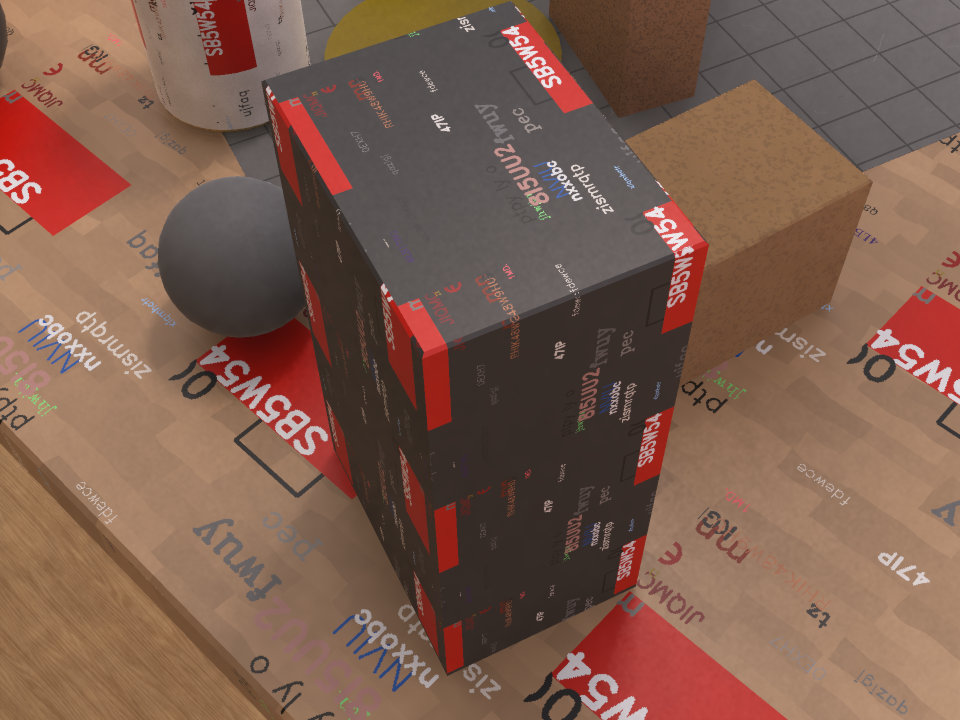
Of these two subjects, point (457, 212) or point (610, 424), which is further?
point (610, 424)

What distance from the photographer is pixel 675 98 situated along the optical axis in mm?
518

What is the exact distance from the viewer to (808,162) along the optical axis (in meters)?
0.407

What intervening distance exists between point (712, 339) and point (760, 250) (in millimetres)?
40

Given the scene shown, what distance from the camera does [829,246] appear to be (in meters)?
0.419

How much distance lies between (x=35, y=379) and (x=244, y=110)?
14.0 centimetres

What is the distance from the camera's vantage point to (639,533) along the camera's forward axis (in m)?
0.356

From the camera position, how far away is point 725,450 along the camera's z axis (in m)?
0.417

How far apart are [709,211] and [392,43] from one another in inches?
5.57

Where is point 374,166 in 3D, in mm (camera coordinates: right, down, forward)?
(-23, -43, 269)

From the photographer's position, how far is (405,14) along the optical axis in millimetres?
550

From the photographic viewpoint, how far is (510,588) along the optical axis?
13.48 inches

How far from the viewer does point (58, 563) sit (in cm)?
139.9

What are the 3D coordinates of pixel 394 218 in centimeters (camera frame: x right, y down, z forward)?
(-1.8, -3.0, 26.0)

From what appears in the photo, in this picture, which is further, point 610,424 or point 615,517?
point 615,517

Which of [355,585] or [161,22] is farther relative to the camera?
[161,22]

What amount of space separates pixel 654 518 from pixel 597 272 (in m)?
0.170
